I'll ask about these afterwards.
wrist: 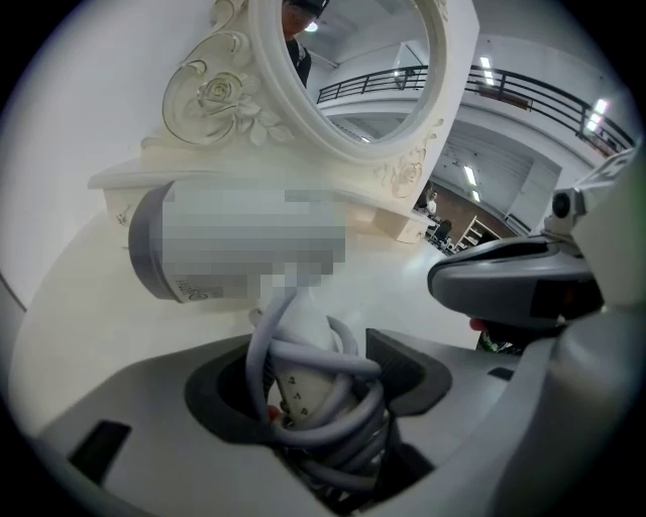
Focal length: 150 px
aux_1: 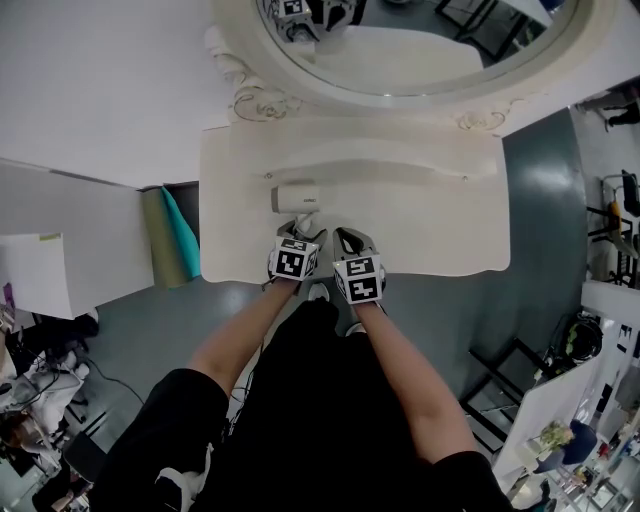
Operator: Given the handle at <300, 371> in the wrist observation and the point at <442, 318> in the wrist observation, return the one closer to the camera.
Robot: the handle at <300, 371> in the wrist observation
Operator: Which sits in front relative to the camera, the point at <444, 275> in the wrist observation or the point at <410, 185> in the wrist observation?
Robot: the point at <444, 275> in the wrist observation
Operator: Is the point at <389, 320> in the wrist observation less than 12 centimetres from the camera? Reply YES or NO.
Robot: NO
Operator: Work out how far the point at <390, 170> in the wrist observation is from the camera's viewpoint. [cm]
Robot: 36.9 centimetres
